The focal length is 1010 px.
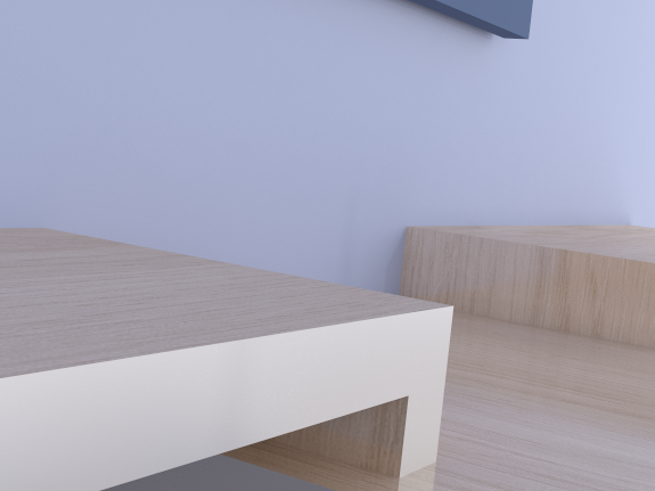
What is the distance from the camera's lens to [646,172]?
2.82m

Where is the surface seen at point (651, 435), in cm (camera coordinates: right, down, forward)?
(30, 18, 94)

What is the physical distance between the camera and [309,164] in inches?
55.4

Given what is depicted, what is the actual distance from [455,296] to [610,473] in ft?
2.70

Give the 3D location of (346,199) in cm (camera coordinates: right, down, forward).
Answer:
(3, -7, 150)

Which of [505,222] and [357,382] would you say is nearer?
[357,382]

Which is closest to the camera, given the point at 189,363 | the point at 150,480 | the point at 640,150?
the point at 189,363

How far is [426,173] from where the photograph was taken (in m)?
1.71

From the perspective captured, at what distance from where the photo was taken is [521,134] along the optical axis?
203cm

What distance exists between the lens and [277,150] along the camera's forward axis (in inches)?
52.8

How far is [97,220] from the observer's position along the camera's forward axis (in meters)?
1.09

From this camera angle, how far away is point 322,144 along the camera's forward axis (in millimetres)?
1430

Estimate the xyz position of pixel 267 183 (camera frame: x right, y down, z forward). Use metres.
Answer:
(-0.08, -0.08, 1.33)

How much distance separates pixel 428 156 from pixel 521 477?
3.23ft

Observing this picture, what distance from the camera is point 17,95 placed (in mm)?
976

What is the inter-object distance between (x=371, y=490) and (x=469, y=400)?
0.32 m

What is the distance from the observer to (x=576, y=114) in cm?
229

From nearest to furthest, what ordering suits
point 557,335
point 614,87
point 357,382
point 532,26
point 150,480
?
point 357,382
point 150,480
point 557,335
point 532,26
point 614,87

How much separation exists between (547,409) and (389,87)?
0.70m

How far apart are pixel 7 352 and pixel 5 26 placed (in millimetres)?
566

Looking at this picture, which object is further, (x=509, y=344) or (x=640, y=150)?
(x=640, y=150)

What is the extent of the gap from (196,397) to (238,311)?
0.40 feet
